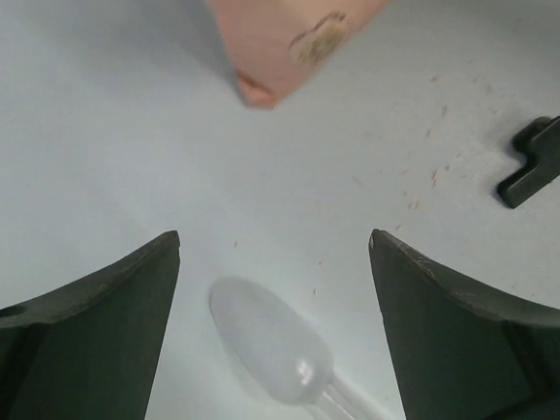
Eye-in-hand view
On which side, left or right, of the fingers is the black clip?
right
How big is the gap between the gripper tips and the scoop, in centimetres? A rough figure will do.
21
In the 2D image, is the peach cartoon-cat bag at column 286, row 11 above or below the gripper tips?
Above.
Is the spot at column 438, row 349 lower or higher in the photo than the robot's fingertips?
Lower.
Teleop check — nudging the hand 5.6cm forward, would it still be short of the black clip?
Yep.
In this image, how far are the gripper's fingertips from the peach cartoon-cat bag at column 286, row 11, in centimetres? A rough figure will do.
15
